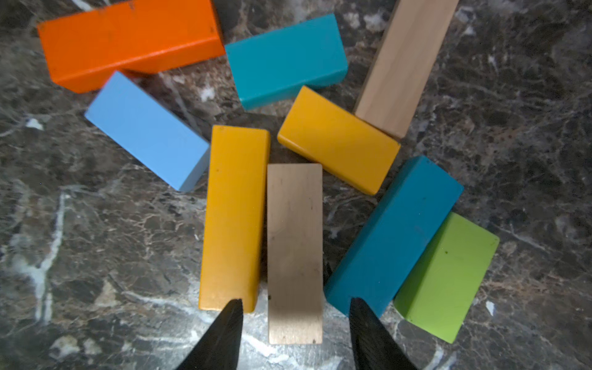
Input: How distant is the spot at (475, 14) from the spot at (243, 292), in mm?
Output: 205
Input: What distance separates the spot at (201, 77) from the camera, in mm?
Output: 122
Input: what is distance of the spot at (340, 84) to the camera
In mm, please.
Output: 124
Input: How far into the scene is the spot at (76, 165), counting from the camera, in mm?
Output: 121
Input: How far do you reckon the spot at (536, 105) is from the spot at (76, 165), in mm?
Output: 279
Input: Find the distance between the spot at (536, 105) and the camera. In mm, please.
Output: 129
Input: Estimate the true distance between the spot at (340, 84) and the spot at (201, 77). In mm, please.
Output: 82
